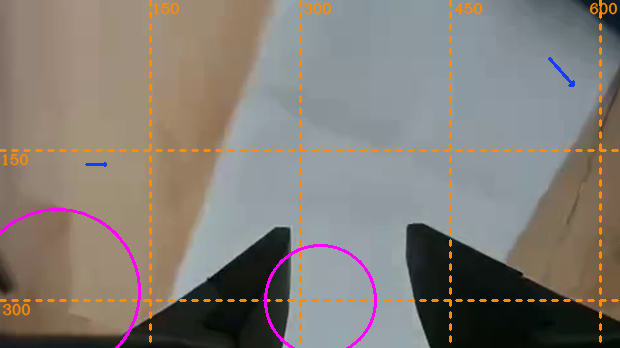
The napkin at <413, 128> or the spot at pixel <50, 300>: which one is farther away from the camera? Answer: It's the spot at pixel <50, 300>.
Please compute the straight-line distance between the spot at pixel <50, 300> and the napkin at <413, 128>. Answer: Roughly 23.2 cm in a straight line.
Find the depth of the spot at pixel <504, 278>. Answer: Its depth is about 7.3 cm.
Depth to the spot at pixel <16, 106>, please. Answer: Roughly 22.2 cm.
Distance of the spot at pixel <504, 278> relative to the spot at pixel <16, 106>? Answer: Roughly 24.7 cm in a straight line.
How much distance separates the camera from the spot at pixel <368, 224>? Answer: Somewhere near 19.5 cm.
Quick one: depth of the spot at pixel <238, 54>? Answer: I'd estimate 18.9 cm.
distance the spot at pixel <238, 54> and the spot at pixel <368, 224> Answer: The distance is about 9.7 cm.
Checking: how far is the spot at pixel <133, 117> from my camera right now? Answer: Somewhere near 20.8 cm.
